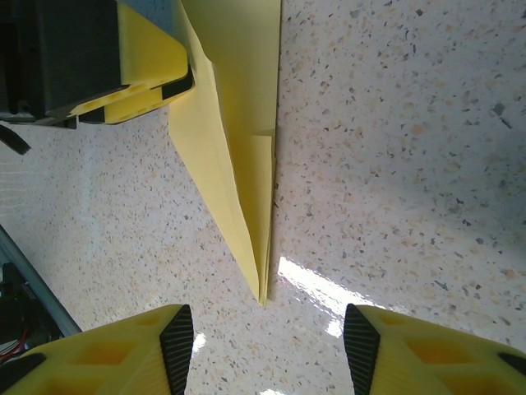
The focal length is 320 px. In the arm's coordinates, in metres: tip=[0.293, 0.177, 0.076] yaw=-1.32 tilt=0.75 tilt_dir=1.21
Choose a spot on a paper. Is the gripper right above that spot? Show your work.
Paper: at (223, 121)
Going straight down, the gripper lands at: (360, 268)
Offset right in the picture ~ -0.080 m
Offset up in the picture ~ 0.075 m
Picture right, in the arm's axes = (cos(yaw), sin(yaw)) = (cos(-1.32), sin(-1.32)) = (0.248, -0.969)
Picture up, in the arm's axes = (-sin(yaw), cos(yaw)) = (0.969, 0.248)
Move = offset right * picture right + offset up * picture up = -0.080 * (0.248, -0.969) + 0.075 * (0.969, 0.248) = (0.053, 0.096) m
Target = tip + move = (0.293, 0.177) + (0.053, 0.096) = (0.346, 0.273) m
Distance to move = sqrt(0.053**2 + 0.096**2) = 0.110 m
Lined up (within 0.02 m)? 0.110 >= 0.02, so no
